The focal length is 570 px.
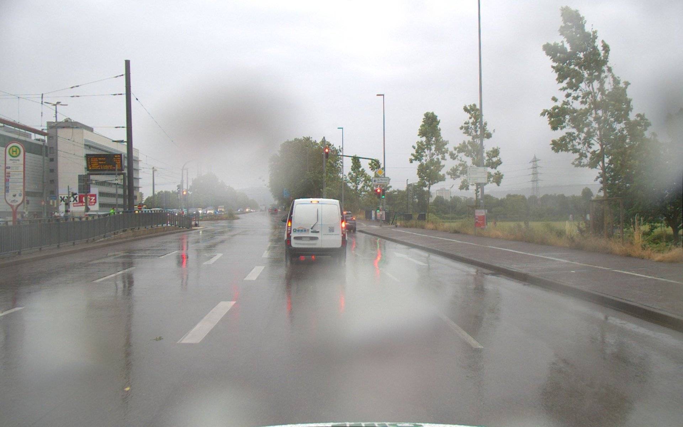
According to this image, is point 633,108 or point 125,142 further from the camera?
point 125,142

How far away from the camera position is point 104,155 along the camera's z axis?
27471mm

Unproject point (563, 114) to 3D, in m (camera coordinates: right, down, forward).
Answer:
(7.30, -3.09, 19.42)

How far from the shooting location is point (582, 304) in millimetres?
9454

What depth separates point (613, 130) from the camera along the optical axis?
63.1ft

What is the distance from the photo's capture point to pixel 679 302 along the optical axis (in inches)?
346

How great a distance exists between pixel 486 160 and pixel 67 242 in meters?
22.7

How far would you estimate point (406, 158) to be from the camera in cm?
5040

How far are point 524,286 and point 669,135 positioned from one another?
55.4 m

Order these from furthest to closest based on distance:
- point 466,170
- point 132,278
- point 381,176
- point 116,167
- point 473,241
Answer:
point 381,176 > point 466,170 > point 116,167 > point 473,241 > point 132,278

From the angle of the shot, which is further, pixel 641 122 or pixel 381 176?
pixel 381 176

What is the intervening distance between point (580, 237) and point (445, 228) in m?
15.7

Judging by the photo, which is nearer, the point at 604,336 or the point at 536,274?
the point at 604,336

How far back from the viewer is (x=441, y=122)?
45.2 metres

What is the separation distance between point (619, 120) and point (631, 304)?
11974 millimetres

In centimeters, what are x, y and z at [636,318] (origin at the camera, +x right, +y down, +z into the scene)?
(419, 149, 831)

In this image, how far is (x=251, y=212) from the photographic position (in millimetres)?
15550

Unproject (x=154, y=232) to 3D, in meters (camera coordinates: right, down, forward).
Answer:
(-10.83, 1.21, 32.25)

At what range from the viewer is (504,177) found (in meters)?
33.3

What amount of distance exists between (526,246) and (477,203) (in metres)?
12.9

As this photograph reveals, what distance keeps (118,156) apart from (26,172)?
1109cm

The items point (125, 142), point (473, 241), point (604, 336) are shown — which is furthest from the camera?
point (125, 142)

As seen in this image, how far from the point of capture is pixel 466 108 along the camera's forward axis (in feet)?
112
